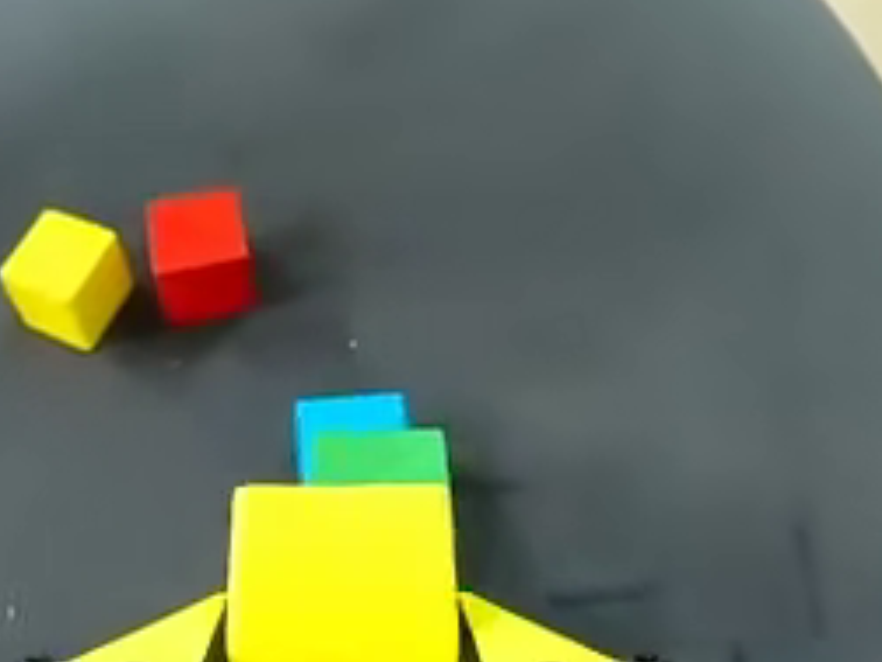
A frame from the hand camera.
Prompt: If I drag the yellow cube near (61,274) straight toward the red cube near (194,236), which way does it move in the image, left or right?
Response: right

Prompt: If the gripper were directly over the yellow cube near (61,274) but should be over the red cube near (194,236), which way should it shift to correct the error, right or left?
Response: right

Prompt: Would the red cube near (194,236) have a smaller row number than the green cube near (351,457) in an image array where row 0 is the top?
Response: yes

